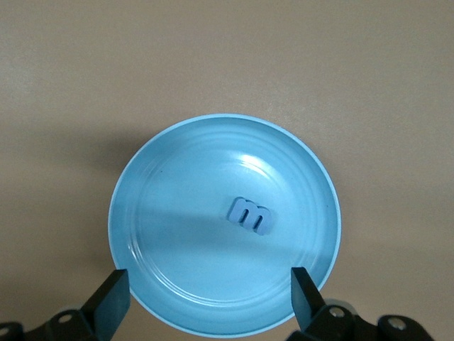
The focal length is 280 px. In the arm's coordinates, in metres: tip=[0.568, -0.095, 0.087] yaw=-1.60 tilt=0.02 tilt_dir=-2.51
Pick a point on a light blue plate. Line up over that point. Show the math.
Light blue plate: pixel (224, 202)
Going straight down, the gripper lands at: (214, 225)
Gap right in the picture ≈ 0.009 m
Gap up in the picture ≈ 0.020 m
Picture right, in the arm's axes = (cos(yaw), sin(yaw)) = (cos(-1.60), sin(-1.60)) = (-0.029, -1.000)
Picture up, in the arm's axes = (-sin(yaw), cos(yaw)) = (1.000, -0.029)
Move = gap right × picture right + gap up × picture up = 0.009 × (-0.029, -1.000) + 0.020 × (1.000, -0.029) = (0.020, -0.010) m
Target = tip + move = (0.568, -0.095) + (0.020, -0.010) = (0.588, -0.105) m
Length of the move = √(0.020² + (-0.010)²) = 0.022 m
Lined up before moving (within 0.02 m)? 0.022 ≥ 0.02, so no
